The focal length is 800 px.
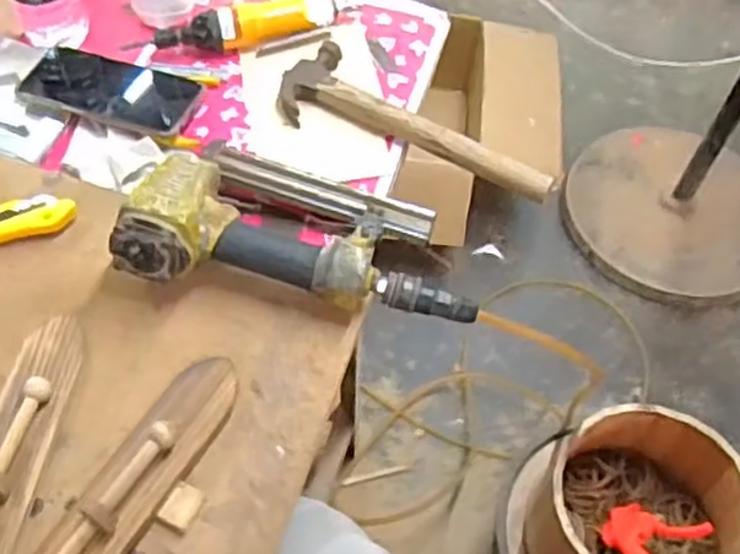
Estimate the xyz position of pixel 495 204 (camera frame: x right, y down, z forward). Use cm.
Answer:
(22.9, -13.3, 146.6)

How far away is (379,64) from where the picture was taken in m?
0.788

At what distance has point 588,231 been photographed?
54.76 inches

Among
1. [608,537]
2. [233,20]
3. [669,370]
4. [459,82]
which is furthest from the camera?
[459,82]

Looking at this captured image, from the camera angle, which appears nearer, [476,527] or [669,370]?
[476,527]

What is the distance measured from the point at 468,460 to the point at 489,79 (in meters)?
0.631

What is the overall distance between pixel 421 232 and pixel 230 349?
0.615ft

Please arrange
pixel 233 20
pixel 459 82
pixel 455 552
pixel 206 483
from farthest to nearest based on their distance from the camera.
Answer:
pixel 459 82 > pixel 455 552 > pixel 233 20 > pixel 206 483

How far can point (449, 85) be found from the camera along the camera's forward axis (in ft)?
4.920

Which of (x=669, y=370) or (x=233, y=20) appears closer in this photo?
(x=233, y=20)

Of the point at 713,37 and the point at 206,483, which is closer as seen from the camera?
the point at 206,483

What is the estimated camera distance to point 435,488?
45.13 inches

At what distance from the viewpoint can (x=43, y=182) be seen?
68.5 cm

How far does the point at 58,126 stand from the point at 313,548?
0.438 meters

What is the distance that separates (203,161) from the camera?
65.2cm

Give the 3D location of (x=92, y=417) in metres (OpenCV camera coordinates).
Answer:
(-0.200, 0.101, 0.577)

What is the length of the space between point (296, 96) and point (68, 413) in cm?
35.0

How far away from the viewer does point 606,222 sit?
1.400 m

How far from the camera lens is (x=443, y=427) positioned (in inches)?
48.65

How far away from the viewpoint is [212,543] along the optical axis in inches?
21.09

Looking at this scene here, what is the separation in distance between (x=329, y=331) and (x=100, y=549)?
225 millimetres

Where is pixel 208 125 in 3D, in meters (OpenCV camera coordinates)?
(-0.149, -0.140, 0.737)

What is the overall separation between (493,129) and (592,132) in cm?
30.0
